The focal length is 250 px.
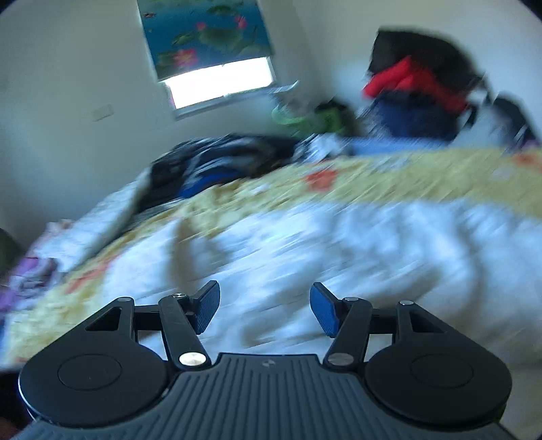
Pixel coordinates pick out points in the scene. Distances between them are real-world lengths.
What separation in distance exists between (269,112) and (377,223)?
232.2cm

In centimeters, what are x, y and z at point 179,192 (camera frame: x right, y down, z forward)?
(-32.2, -12.6, 87.1)

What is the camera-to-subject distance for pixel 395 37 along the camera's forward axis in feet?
3.726

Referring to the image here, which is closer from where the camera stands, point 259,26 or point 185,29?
point 185,29

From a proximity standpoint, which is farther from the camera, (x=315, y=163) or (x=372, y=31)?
(x=372, y=31)

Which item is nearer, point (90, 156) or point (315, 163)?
point (315, 163)

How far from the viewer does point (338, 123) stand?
2.178 m

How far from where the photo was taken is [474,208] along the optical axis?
24.7cm

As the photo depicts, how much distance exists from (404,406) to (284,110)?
2246 mm

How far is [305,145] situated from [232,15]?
2.069 metres

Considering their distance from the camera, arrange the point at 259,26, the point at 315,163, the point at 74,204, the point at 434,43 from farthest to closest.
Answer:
the point at 259,26
the point at 74,204
the point at 434,43
the point at 315,163

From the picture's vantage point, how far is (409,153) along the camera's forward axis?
60.1cm

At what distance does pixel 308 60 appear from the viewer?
2390mm

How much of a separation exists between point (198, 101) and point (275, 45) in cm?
105.2

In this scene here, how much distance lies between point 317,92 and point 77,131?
245.8 centimetres

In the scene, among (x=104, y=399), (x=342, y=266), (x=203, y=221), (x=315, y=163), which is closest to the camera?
(x=104, y=399)

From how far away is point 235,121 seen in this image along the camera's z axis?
2.167 metres

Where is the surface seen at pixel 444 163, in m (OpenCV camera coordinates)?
(0.420, -0.150, 0.481)

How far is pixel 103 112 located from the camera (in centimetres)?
155.4

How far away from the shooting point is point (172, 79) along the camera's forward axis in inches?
70.77

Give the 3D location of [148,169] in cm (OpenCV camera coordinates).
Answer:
(-53.3, -25.7, 101.2)

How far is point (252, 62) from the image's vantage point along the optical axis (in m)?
2.114
